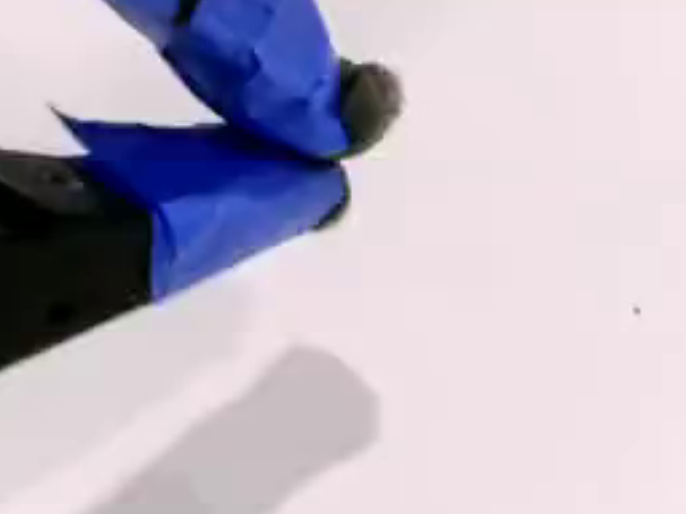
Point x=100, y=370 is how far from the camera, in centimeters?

Roughly 15.9 cm.

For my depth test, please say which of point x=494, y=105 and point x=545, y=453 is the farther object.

Point x=494, y=105.

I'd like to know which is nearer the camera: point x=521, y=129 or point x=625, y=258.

Point x=625, y=258.

